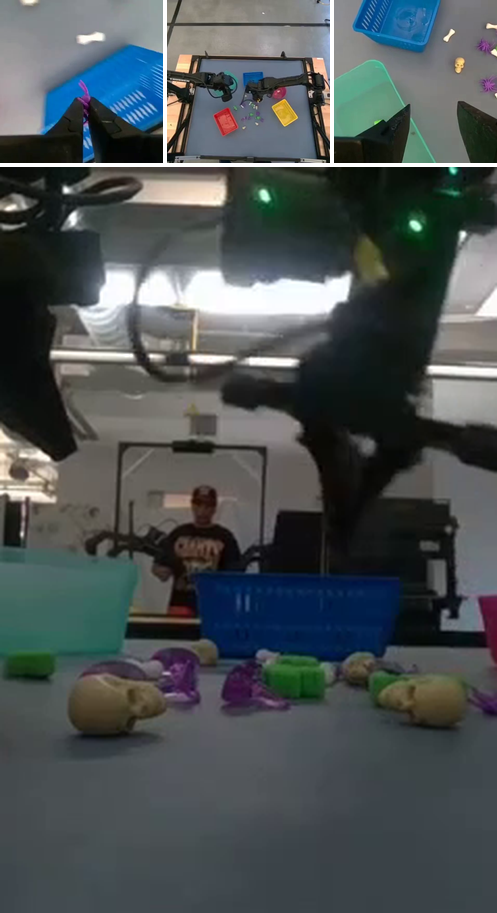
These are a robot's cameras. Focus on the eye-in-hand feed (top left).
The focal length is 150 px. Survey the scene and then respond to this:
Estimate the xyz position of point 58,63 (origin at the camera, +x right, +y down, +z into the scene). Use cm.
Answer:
(-2.6, -2.1, 16.8)

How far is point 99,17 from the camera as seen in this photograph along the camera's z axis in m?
0.153

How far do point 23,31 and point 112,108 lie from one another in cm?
17.0

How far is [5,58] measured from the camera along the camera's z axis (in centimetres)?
14.2

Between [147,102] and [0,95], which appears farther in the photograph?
[147,102]

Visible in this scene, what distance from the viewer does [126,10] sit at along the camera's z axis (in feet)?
0.524

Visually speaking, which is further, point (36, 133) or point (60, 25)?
point (36, 133)

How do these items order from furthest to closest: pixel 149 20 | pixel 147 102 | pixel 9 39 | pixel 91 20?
1. pixel 147 102
2. pixel 149 20
3. pixel 91 20
4. pixel 9 39

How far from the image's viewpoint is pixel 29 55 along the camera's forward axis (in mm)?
149

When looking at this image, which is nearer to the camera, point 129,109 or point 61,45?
point 61,45

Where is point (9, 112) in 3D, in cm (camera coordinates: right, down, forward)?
(-9.4, 4.1, 18.6)

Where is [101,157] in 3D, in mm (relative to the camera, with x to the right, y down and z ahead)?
(9, 36, 72)

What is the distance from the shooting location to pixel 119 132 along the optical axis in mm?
62

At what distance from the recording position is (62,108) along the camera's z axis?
5.90 inches

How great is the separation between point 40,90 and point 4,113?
0.184ft

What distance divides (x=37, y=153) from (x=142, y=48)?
16.6 cm

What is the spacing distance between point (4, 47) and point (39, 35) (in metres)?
0.034

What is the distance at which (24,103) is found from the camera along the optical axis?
18.6 centimetres

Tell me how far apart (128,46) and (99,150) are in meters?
0.144

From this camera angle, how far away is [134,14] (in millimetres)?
167

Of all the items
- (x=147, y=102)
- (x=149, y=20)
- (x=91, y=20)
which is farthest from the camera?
(x=147, y=102)

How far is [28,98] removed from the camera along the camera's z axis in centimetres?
18.4

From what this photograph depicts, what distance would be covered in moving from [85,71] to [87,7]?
0.074 meters
